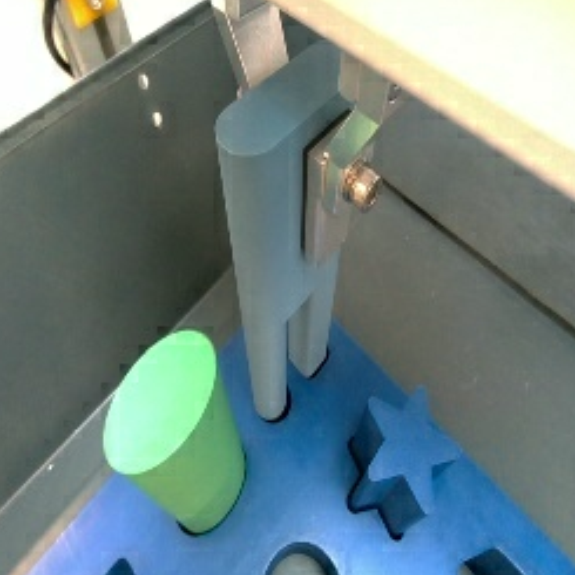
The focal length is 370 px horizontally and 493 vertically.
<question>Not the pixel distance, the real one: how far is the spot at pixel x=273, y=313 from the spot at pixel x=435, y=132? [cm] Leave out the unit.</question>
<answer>25.8</answer>
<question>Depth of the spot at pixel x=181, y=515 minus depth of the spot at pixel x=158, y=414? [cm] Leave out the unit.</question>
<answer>4.0</answer>
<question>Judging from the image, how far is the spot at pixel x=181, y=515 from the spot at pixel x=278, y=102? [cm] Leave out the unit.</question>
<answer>13.4</answer>
